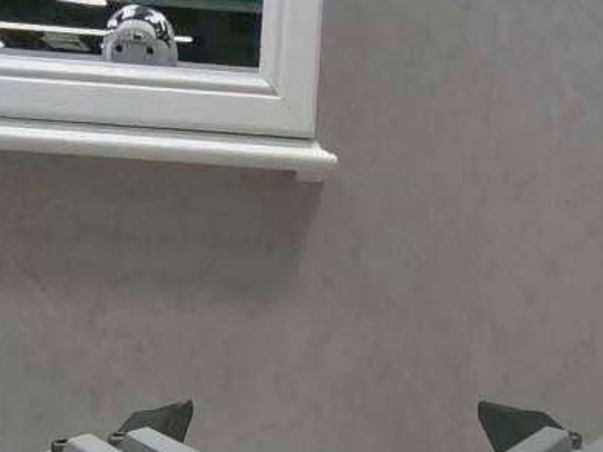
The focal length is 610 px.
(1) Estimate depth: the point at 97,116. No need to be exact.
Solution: About 48 cm.
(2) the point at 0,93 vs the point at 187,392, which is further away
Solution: The point at 187,392.
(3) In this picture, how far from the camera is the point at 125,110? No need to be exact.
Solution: About 48 cm.
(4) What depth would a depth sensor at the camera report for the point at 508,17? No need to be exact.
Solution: About 61 cm.
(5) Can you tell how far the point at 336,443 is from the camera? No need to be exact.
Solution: About 59 cm.
